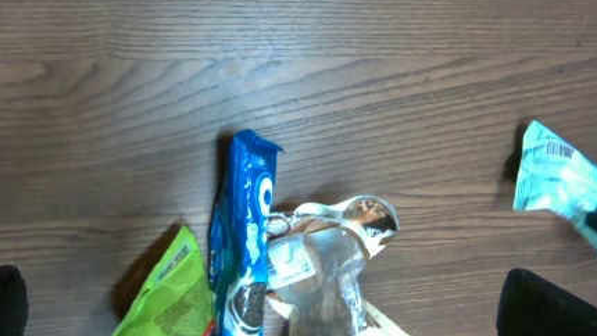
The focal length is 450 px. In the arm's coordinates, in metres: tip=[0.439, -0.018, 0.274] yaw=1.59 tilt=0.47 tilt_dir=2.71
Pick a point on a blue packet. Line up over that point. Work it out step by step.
Blue packet: at (238, 236)
Where the gripper would land: (180, 162)
Gap right in the image: about 0.040 m
Gap up in the image: about -0.052 m
Image right, in the arm's axes = (cos(yaw), sin(yaw)) = (cos(1.59), sin(1.59)) = (-0.019, 1.000)
Image up, in the arm's axes = (-sin(yaw), cos(yaw)) = (-1.000, -0.019)
Move = gap right * image right + gap up * image up = 0.040 * (-0.019, 1.000) + (-0.052) * (-1.000, -0.019) = (0.051, 0.041) m
Goal = tip + move = (0.439, -0.018) + (0.051, 0.041) = (0.490, 0.023) m
Distance to move = sqrt(0.051^2 + 0.041^2) = 0.065 m
Lined up to begin with (within 0.02 m)? 0.065 >= 0.02, so no
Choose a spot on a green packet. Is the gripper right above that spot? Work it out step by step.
Green packet: at (161, 335)
Where the gripper would land: (180, 162)
Gap right in the image: about -0.016 m
Gap up in the image: about -0.113 m
Image right, in the arm's axes = (cos(yaw), sin(yaw)) = (cos(1.59), sin(1.59)) = (-0.019, 1.000)
Image up, in the arm's axes = (-sin(yaw), cos(yaw)) = (-1.000, -0.019)
Move = gap right * image right + gap up * image up = -0.016 * (-0.019, 1.000) + (-0.113) * (-1.000, -0.019) = (0.113, -0.014) m
Goal = tip + move = (0.439, -0.018) + (0.113, -0.014) = (0.552, -0.032) m
Distance to move = sqrt(0.113^2 + (-0.014)^2) = 0.114 m
Lined up (within 0.02 m)? 0.114 >= 0.02, so no
